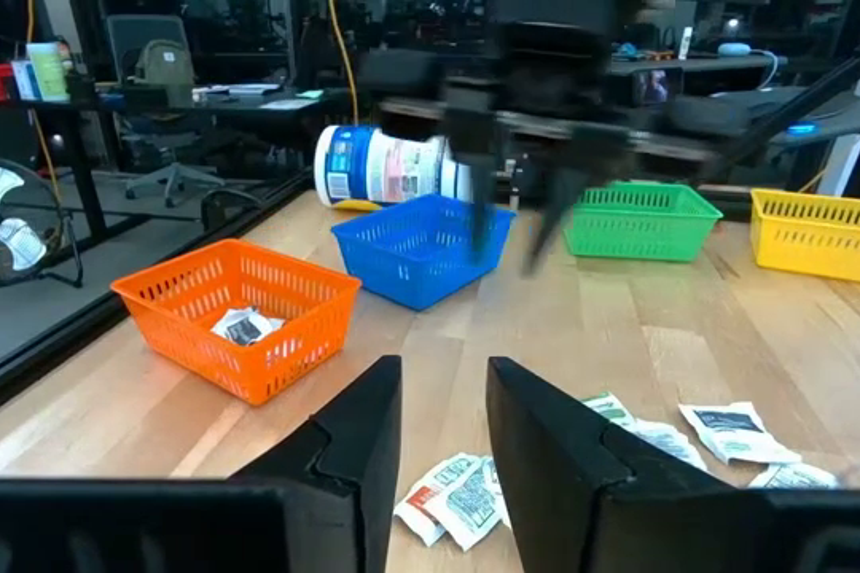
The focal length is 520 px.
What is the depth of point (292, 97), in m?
2.097
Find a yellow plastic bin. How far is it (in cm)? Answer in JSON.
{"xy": [825, 236], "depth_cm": 48.7}
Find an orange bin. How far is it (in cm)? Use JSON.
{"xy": [233, 276], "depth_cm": 45.5}
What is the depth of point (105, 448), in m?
0.307
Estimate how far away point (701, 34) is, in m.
2.125
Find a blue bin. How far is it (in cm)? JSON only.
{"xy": [383, 257], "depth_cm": 44.0}
